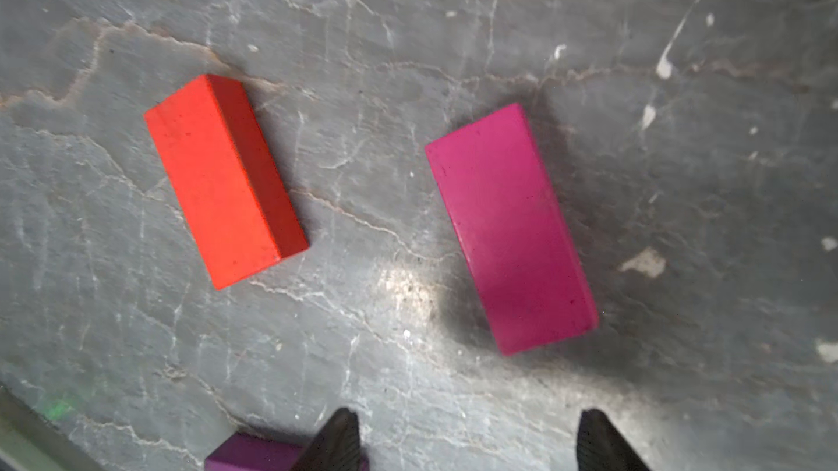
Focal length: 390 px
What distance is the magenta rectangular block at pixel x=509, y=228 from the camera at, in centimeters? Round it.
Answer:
Its depth is about 11 centimeters.
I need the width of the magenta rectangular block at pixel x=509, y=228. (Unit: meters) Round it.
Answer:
My estimate is 0.03 meters.
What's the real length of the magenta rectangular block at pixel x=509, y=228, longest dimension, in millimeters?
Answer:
60 millimeters.
